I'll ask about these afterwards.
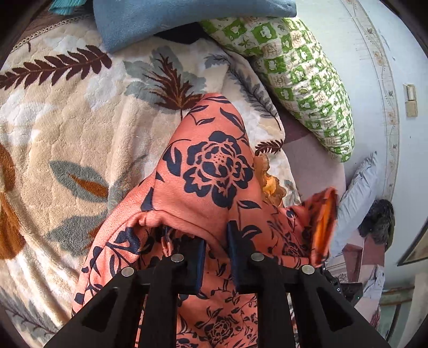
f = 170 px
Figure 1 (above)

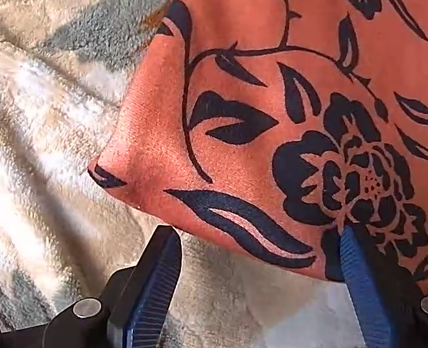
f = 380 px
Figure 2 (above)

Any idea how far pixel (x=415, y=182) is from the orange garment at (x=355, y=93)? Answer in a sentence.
I'd say 5.8cm.
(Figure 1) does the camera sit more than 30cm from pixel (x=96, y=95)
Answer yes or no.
no
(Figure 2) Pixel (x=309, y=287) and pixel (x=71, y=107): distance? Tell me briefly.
Straight line: 13.6cm.
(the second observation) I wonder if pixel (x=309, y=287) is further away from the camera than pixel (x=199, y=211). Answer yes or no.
yes
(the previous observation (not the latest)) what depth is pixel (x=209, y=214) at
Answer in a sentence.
It's about 10.2cm away.
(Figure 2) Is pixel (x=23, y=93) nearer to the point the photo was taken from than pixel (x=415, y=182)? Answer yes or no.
yes
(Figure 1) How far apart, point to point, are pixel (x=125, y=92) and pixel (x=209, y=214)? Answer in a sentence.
It comes to 18.0cm.
